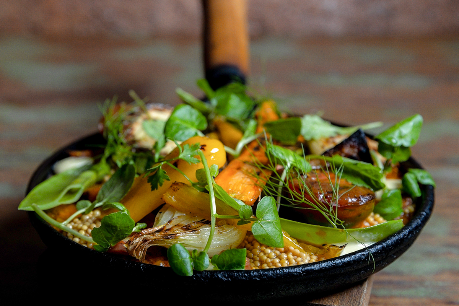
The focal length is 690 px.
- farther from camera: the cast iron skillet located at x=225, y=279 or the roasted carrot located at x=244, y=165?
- the roasted carrot
